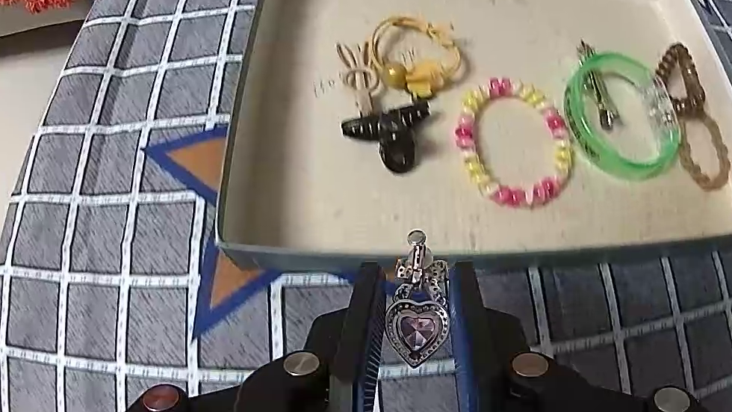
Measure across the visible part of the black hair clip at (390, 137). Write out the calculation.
True size ≈ 3.0 cm
Edge pixels: (383, 112), (400, 173)
Apparent size = √((400 − 383)² + (173 − 112)²) = 63 px
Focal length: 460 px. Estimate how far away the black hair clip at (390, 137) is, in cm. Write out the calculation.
Distance from the camera = focal length × true size / apparent size = 460 × 3.0 / 63 = 21.9 cm
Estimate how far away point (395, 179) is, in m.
0.22
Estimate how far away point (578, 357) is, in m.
0.19
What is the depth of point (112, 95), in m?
0.23
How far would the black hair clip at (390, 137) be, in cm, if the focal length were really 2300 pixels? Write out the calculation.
Distance from the camera = focal length × true size / apparent size = 2300 × 3.0 / 63 = 109.5 cm
